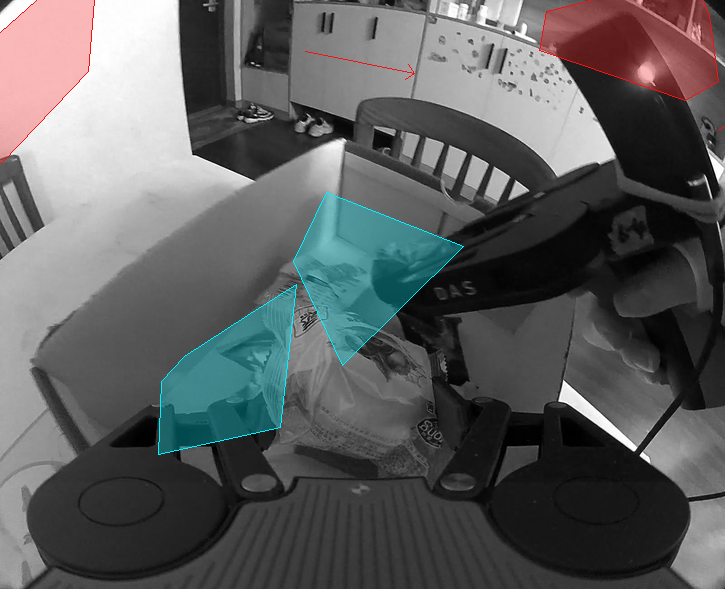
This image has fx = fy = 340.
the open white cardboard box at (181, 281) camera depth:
7.5in
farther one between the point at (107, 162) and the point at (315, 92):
the point at (315, 92)
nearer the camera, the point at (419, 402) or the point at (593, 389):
the point at (419, 402)
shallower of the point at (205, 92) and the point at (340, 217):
the point at (340, 217)
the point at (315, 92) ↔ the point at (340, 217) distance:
85.0in
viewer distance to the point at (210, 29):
73.5in
